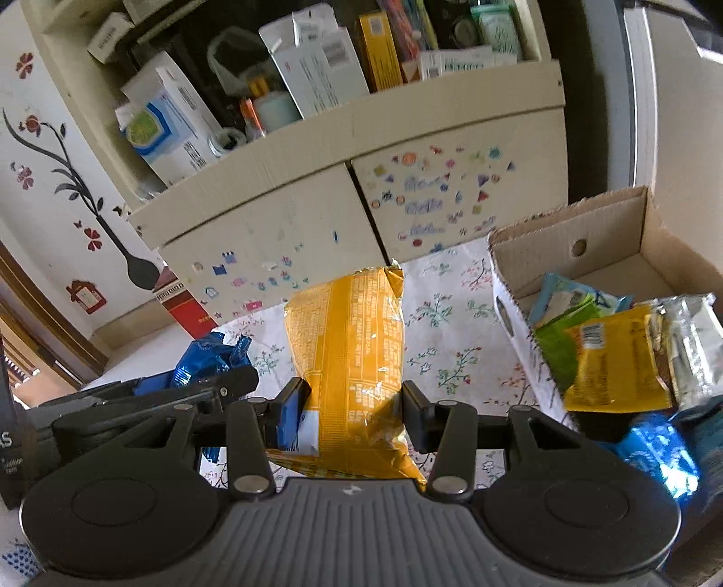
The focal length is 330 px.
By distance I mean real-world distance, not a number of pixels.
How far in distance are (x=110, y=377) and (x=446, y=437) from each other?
54.71 inches

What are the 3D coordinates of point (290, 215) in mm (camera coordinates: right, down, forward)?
(-68, -104, 364)

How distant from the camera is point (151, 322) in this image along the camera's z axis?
1.10 meters

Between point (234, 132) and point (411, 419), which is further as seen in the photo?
point (234, 132)

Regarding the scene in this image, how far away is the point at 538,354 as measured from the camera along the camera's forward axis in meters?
0.19

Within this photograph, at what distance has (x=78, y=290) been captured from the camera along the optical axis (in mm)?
970

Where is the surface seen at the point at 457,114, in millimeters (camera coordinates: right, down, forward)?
(110, -201, 294)

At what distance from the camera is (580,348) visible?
0.17 meters

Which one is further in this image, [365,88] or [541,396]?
[365,88]

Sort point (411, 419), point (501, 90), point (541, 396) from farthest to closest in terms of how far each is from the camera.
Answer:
1. point (501, 90)
2. point (541, 396)
3. point (411, 419)

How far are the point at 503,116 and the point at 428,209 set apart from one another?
143 millimetres

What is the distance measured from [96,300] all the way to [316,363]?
4.278 ft

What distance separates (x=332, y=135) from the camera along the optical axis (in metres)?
0.31

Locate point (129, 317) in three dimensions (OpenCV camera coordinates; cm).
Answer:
(-84.3, 3.3, 107.7)

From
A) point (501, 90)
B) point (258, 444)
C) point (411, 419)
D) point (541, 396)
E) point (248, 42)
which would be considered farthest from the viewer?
point (248, 42)

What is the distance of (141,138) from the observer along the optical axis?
300mm

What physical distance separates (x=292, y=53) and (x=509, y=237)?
10.04 inches

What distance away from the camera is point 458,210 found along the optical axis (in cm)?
37.1

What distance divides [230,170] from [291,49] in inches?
5.69

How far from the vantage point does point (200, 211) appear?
0.35 meters

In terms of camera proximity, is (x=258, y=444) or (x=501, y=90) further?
(x=501, y=90)

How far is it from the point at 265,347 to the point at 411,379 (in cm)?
19.2

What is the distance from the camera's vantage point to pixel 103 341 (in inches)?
44.74
